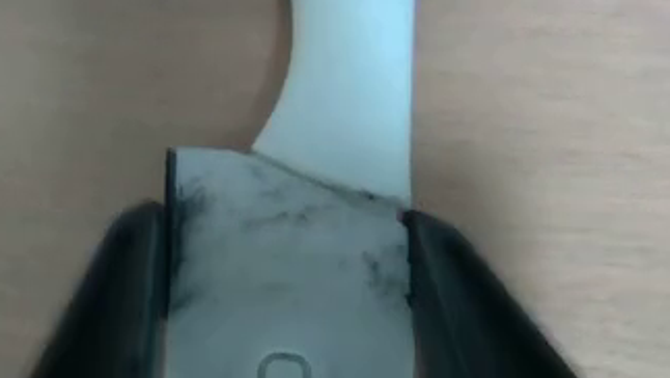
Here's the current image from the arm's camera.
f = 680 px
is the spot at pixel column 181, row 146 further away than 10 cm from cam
Yes
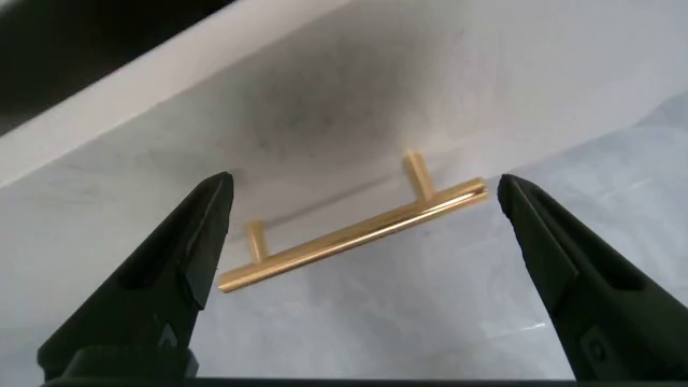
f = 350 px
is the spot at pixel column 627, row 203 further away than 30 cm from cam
Yes
